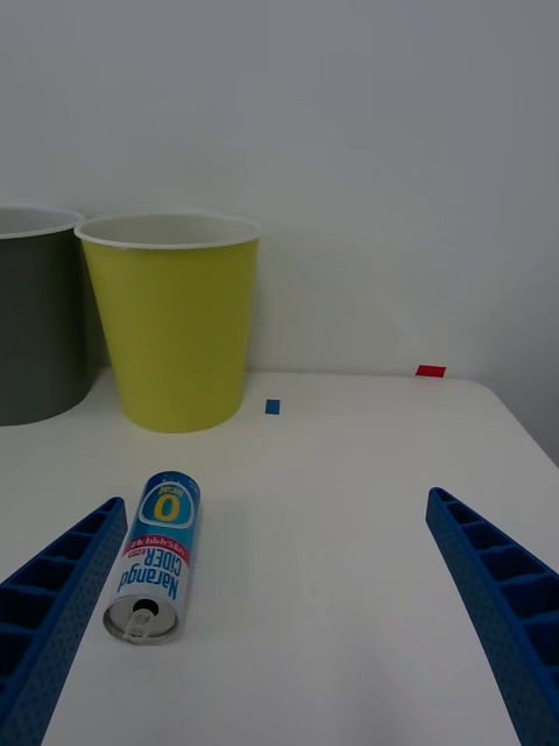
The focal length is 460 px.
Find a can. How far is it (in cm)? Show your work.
Position in the image: (155, 557)
Opposite edges: (136, 644), (182, 474)
Size in pixels = sqrt((182 - 136)**2 + (644 - 474)**2) = 176 px
Physical size ~ 13.6 cm
Depth = focal length * physical size / size in pixels = 460 * 13.6 / 176 = 35.5 cm
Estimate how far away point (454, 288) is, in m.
0.657
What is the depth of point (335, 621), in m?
0.346
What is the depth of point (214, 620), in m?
0.342
